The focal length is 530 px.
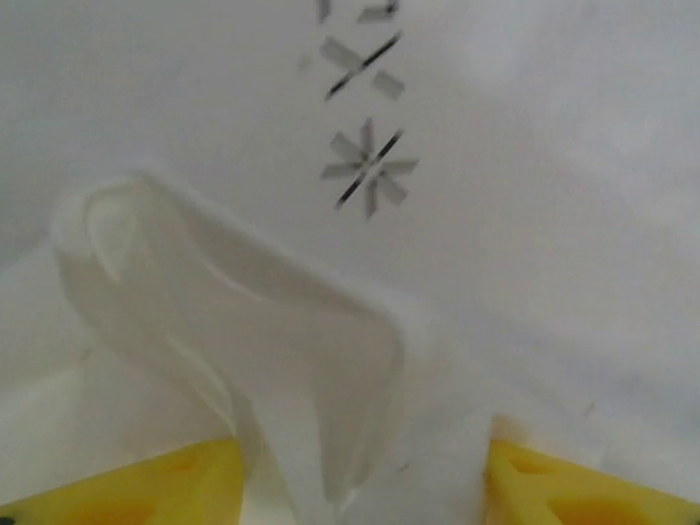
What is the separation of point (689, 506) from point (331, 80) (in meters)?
0.089

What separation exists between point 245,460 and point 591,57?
10.4 cm

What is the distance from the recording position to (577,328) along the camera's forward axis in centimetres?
11.3

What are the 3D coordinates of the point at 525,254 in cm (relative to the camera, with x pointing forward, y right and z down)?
(11.0, 3.6, -0.2)

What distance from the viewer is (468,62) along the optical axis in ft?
0.344

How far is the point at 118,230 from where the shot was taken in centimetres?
9.6

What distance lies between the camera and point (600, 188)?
0.363ft

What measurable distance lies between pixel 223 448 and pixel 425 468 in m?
0.035

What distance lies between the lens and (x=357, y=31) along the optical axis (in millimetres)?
102

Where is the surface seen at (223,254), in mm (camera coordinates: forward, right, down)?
(99, -24, -1)

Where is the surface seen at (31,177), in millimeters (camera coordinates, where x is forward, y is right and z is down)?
(98, -60, -16)

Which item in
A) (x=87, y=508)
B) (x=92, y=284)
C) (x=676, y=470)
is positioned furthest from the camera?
(x=676, y=470)

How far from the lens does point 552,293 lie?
4.41 inches

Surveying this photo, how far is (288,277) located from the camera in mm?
99

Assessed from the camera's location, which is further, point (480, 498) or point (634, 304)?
point (634, 304)

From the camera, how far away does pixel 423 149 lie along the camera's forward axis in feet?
0.347

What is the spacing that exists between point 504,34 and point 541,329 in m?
0.061

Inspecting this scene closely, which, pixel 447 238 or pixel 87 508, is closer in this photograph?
pixel 87 508

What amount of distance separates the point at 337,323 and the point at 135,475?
0.139 ft

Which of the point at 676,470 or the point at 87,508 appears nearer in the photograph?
the point at 87,508

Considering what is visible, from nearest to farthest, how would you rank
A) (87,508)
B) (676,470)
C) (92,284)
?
(87,508)
(92,284)
(676,470)

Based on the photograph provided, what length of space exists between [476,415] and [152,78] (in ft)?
0.287

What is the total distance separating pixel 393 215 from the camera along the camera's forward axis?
10.7cm
